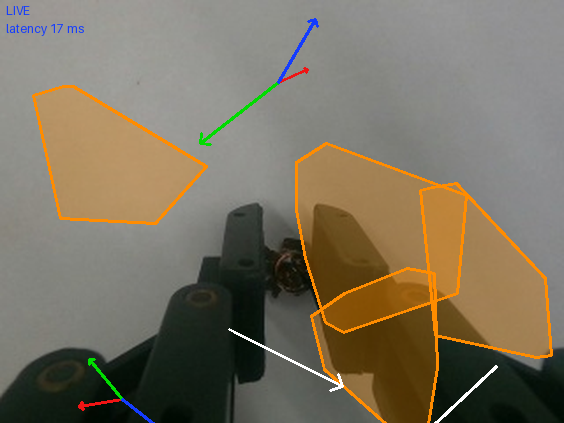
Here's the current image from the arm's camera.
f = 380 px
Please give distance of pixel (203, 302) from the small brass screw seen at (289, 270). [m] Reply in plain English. I'd say 0.030 m.
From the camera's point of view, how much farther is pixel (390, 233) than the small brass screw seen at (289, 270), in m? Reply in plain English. Approximately 0.025 m.
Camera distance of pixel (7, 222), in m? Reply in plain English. Approximately 0.105 m.
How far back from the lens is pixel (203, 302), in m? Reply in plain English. 0.065 m or so.
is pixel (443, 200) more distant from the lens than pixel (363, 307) yes
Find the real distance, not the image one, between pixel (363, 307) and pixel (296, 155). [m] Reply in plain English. About 0.054 m.
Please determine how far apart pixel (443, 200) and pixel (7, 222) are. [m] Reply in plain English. Close to 0.128 m.
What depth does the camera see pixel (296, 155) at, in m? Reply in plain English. Somewhere near 0.114 m.
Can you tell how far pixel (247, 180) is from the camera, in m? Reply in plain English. Close to 0.112 m.
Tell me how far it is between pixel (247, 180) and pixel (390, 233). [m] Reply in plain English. Best guess: 0.045 m.
